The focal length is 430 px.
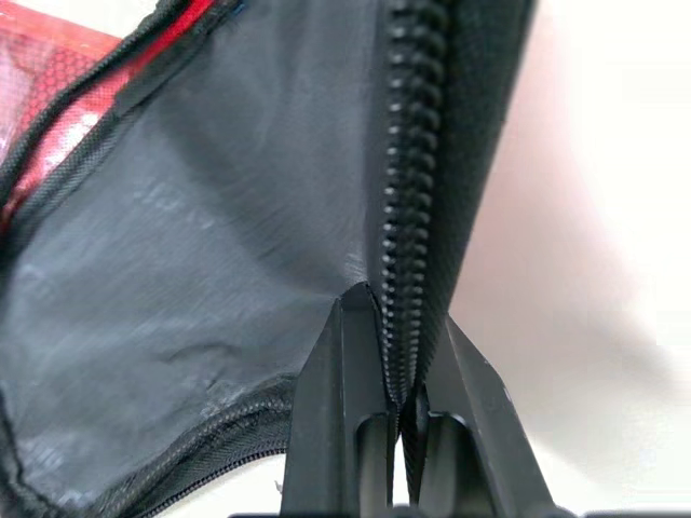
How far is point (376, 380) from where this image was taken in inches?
2.53

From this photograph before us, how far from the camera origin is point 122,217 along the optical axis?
5.43 inches

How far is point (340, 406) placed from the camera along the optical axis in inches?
2.39

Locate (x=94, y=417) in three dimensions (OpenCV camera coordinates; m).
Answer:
(-0.080, 0.052, 0.138)

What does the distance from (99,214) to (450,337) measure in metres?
0.123

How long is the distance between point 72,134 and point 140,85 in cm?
3.0

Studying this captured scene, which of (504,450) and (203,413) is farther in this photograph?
(203,413)

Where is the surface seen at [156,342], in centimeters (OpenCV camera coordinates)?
(-5.5, 2.5, 12.7)

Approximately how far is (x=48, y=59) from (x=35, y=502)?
154 millimetres

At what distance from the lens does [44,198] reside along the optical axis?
0.146m

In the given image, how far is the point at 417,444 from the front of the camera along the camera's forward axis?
65 mm

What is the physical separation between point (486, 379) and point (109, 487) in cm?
12.6

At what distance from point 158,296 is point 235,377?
0.119 ft

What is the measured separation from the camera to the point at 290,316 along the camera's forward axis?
0.111 meters

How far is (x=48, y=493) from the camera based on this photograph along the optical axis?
0.141 metres

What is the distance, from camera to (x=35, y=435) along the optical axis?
0.480 ft

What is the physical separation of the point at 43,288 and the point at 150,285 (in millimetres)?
47

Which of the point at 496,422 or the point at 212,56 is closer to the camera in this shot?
the point at 496,422

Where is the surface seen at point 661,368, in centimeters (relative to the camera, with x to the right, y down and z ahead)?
(8.5, 2.9, 11.0)

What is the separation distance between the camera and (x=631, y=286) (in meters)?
0.115
